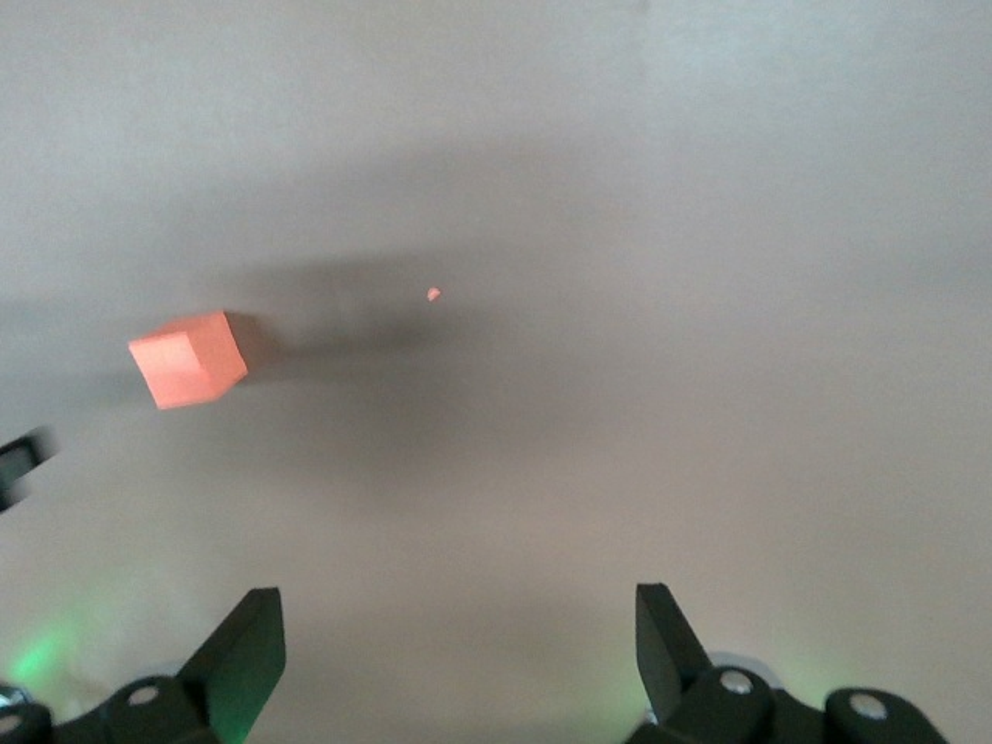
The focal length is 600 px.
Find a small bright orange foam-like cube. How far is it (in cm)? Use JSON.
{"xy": [191, 363], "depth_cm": 49.5}
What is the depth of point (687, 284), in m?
0.487
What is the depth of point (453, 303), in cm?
52.3
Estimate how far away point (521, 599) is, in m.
0.651
